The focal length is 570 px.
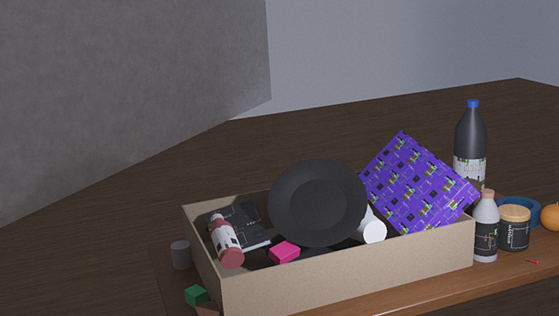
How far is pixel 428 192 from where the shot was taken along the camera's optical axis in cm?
131.3

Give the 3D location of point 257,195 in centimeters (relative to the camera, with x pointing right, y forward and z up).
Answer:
(-6.0, 152.3, -10.2)

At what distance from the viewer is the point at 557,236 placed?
1.438 meters

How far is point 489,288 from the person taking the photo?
1255 millimetres

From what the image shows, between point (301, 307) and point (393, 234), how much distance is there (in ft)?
1.340

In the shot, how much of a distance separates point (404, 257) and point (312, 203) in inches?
9.92

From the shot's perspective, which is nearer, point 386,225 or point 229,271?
point 229,271

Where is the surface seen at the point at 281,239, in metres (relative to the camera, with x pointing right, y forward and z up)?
(0.006, 1.432, -0.206)

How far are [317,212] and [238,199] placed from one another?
25.6 cm

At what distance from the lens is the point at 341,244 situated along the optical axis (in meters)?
1.428

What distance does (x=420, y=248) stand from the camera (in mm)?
1256

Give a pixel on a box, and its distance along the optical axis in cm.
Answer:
(415, 187), 135.0 cm

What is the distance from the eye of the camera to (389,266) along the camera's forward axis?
48.83 inches

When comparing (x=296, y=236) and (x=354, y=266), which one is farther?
(x=296, y=236)

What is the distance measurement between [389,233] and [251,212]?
0.374 m

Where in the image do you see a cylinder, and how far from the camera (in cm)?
[181, 255], 137.6 cm

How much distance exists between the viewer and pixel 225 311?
1.128 m

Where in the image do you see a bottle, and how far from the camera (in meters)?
[486, 227], 1.309 meters

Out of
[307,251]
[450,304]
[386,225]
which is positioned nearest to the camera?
[450,304]

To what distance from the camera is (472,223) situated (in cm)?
128.8
